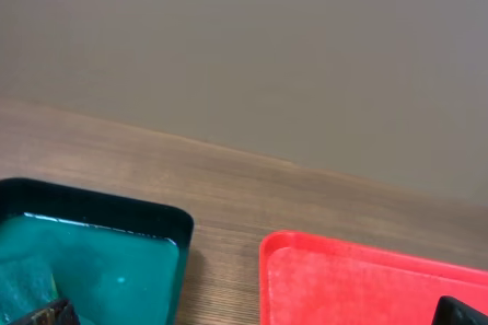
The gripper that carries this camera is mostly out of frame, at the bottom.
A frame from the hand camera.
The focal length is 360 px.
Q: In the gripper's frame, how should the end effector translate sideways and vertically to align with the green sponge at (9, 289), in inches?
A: Left by 7 in, down by 4 in
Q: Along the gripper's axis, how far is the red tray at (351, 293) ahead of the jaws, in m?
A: Approx. 0.21 m
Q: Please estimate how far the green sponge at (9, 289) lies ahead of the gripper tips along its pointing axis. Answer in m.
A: Approx. 0.11 m
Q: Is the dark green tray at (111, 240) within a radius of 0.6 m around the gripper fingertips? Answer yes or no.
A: Yes
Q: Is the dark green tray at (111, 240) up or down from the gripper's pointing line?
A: Down
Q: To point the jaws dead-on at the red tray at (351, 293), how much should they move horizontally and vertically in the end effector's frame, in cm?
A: Right by 10 cm, down by 18 cm
